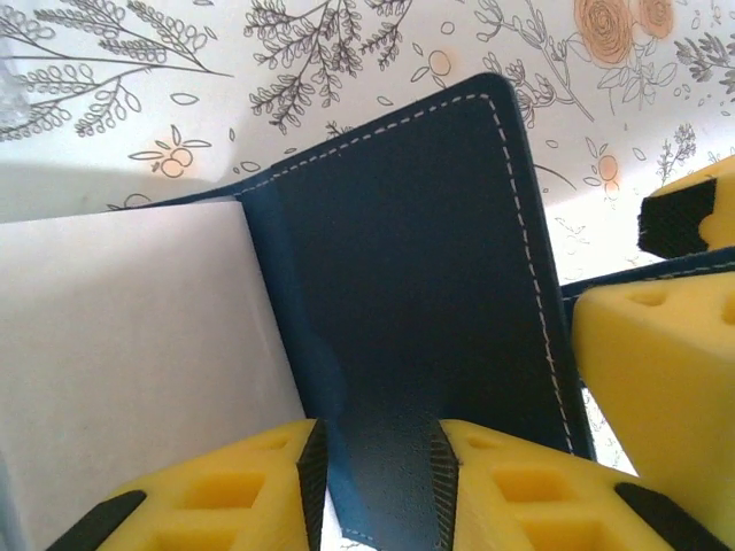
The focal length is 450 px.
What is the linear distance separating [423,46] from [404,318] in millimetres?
105

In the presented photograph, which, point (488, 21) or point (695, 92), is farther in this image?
point (695, 92)

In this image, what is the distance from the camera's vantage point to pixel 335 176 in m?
0.095

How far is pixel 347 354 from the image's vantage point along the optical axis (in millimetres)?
107

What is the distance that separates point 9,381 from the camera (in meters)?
0.072

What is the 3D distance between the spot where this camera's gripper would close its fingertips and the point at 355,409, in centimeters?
1.8

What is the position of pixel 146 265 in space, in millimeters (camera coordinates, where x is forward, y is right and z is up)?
(91, -46, 2)

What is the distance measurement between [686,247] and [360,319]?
0.273 ft

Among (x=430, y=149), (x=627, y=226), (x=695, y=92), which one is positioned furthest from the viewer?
(x=695, y=92)

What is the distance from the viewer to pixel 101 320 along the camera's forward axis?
0.083 meters

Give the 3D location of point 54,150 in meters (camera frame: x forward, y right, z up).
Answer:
(0.104, -0.075, 0.030)

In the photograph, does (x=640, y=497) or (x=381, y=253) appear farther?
(x=381, y=253)

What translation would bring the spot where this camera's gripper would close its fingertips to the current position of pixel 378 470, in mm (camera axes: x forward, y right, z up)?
(19, 0, -15)

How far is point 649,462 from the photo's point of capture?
0.207 ft

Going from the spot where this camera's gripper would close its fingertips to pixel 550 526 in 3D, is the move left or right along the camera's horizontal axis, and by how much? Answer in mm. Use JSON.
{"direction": "right", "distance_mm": 21}

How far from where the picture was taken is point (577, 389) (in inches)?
3.09

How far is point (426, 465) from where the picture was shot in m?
0.103

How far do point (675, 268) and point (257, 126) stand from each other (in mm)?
106

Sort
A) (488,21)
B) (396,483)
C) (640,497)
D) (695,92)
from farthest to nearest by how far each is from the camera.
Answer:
(695,92) → (488,21) → (396,483) → (640,497)

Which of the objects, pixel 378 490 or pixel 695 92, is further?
pixel 695 92

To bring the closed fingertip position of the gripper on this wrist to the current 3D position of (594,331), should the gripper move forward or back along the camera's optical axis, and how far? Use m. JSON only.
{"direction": "back", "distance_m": 0.021}

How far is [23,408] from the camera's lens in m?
0.072

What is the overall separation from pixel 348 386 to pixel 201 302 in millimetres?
40

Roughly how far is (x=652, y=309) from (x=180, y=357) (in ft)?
0.285

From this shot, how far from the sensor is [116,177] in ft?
0.361

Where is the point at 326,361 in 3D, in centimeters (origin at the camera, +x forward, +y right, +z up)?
(11.2, -1.1, -2.1)

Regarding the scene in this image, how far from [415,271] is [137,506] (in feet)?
0.196
